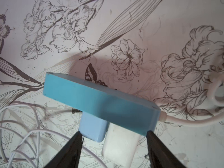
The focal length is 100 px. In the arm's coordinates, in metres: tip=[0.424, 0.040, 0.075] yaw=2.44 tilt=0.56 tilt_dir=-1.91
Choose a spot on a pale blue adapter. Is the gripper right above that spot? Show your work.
Pale blue adapter: pixel (92, 128)
Where the gripper would land: (117, 129)
Offset right in the picture ≈ -0.042 m
Offset up in the picture ≈ -0.011 m
Picture right, in the arm's axes = (cos(yaw), sin(yaw)) = (cos(2.44), sin(2.44)) = (-0.764, 0.645)
Picture up, in the arm's axes = (-sin(yaw), cos(yaw)) = (-0.645, -0.764)
Move = offset right × picture right + offset up × picture up = -0.042 × (-0.764, 0.645) + (-0.011) × (-0.645, -0.764) = (0.039, -0.019) m
New position = tip + move = (0.424, 0.040) + (0.039, -0.019) = (0.463, 0.021) m
Distance to move = √(0.039² + (-0.019)²) = 0.043 m
Lined up (within 0.02 m)? 0.043 ≥ 0.02, so no
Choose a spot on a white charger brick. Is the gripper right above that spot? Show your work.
White charger brick: pixel (120, 147)
Where the gripper would land: (117, 129)
Offset right in the picture ≈ -0.001 m
Offset up in the picture ≈ -0.032 m
Picture right, in the arm's axes = (cos(yaw), sin(yaw)) = (cos(2.44), sin(2.44)) = (-0.764, 0.645)
Picture up, in the arm's axes = (-sin(yaw), cos(yaw)) = (-0.645, -0.764)
Move = offset right × picture right + offset up × picture up = -0.001 × (-0.764, 0.645) + (-0.032) × (-0.645, -0.764) = (0.021, 0.024) m
New position = tip + move = (0.424, 0.040) + (0.021, 0.024) = (0.445, 0.064) m
Distance to move = √(0.021² + 0.024²) = 0.032 m
Lined up (within 0.02 m)? 0.032 ≥ 0.02, so no
